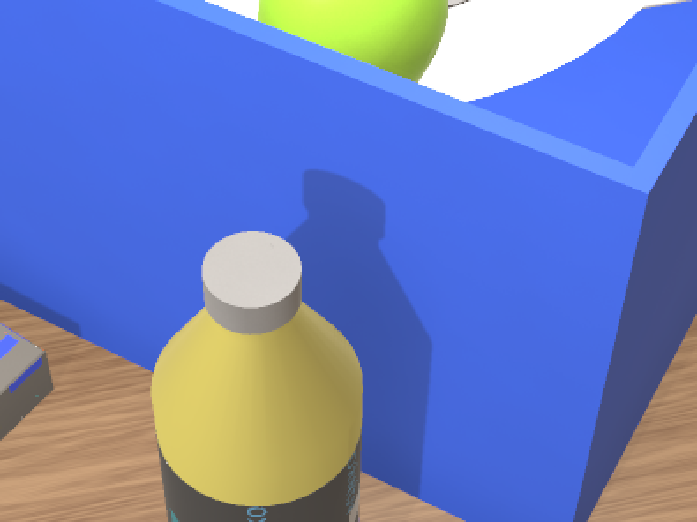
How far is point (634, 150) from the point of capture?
789mm

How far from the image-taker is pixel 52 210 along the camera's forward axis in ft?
2.142

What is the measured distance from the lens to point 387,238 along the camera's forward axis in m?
0.555

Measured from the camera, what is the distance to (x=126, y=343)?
698 mm

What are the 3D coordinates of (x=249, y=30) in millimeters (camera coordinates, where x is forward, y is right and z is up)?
(520, -32, 74)

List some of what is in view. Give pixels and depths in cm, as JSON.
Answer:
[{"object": "bottle", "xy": [260, 459], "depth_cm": 51.0}]

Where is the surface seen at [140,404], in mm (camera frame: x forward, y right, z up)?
(693, -89, -61)

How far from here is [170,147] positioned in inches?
22.90

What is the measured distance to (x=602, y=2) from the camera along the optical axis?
2.209ft

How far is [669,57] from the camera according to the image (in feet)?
2.731

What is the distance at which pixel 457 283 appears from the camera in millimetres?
552
